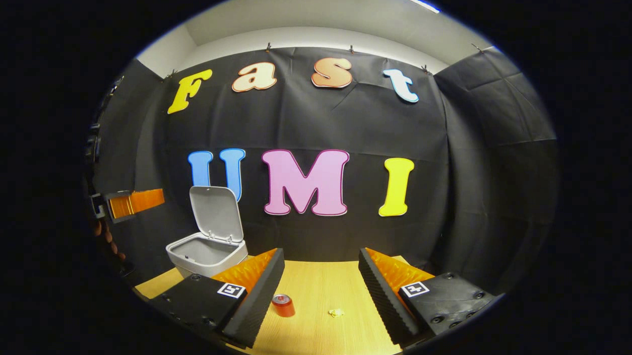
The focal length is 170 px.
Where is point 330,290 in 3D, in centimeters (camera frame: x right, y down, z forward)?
(6.0, 53.3, 51.2)

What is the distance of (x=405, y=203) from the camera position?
0.71 m

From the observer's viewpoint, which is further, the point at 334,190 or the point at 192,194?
the point at 334,190

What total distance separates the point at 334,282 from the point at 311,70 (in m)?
1.16

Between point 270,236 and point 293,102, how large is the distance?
70.9 cm

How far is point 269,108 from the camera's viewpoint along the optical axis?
2.061 ft

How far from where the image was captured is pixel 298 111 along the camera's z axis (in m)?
0.64

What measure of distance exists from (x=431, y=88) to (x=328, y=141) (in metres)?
0.91

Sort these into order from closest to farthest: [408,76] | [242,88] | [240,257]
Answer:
[240,257] → [242,88] → [408,76]

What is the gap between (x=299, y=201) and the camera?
663 millimetres

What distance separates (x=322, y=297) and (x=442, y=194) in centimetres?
86.4

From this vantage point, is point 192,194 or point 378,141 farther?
point 378,141

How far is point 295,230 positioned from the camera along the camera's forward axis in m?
0.70

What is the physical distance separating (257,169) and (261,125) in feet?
0.72

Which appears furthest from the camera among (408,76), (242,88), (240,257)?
(408,76)

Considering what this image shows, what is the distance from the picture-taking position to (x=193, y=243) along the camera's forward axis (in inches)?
15.29

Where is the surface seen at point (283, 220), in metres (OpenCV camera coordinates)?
(-0.145, 0.217, 0.685)

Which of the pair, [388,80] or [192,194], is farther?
[388,80]

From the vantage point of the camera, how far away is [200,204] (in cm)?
40.3

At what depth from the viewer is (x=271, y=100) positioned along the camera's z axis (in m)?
0.63

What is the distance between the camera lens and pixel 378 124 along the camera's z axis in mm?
669

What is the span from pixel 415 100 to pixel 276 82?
76.3 centimetres

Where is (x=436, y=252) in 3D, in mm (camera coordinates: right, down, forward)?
(764, 527, 692)
